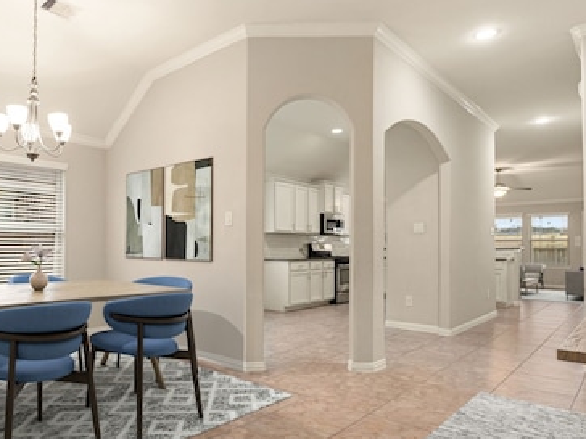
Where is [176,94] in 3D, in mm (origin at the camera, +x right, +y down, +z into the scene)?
(-1190, -1235, 4304)

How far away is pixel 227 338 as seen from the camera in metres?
3.69

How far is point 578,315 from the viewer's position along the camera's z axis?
7403 millimetres

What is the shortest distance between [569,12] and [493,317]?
4178mm

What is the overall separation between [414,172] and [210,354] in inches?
136

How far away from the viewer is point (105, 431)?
7.23 ft

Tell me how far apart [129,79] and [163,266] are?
2008 millimetres

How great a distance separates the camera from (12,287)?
2.86 metres

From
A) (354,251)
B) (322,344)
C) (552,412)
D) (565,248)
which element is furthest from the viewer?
(565,248)

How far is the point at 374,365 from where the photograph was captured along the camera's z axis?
148 inches

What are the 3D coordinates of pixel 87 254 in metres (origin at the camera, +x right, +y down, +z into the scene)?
(-2.49, 0.43, 4.89)

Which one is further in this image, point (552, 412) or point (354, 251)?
point (354, 251)

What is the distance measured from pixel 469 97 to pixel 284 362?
13.5ft

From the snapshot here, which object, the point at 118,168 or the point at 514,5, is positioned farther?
the point at 118,168

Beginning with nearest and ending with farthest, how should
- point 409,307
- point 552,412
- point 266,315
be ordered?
point 552,412 < point 409,307 < point 266,315

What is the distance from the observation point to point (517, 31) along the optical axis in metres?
4.38

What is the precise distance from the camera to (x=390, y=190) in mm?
6019

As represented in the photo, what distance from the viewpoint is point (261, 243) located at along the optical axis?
3674 mm

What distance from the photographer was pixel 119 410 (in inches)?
98.5

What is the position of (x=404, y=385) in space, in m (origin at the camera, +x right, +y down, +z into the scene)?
(0.81, 1.27, 3.44)

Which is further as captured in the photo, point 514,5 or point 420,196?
point 420,196

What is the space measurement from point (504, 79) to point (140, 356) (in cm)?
503

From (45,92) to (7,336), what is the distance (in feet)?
10.9
